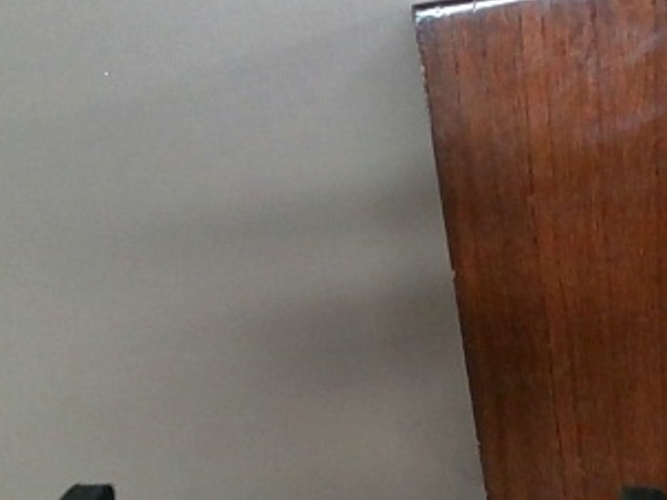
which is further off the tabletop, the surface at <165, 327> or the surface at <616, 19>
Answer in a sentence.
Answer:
The surface at <616, 19> is higher.
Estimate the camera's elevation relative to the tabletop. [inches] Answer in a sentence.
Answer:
It's 21.9 inches up.
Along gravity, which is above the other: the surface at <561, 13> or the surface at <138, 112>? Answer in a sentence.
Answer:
The surface at <561, 13> is higher.
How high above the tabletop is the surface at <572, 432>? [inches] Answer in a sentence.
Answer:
Its height is 8.3 inches.
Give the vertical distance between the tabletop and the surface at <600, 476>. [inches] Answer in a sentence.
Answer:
It's 8.3 inches up.
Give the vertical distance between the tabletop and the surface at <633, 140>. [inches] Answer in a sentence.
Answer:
It's 8.2 inches up.
